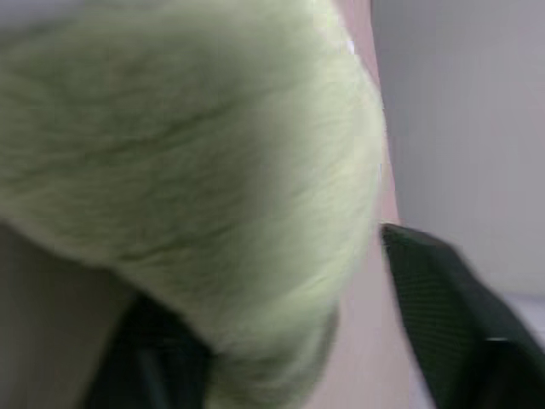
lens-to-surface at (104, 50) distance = 7 centimetres.
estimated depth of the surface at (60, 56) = 7 centimetres.
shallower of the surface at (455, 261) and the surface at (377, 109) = The surface at (455, 261).
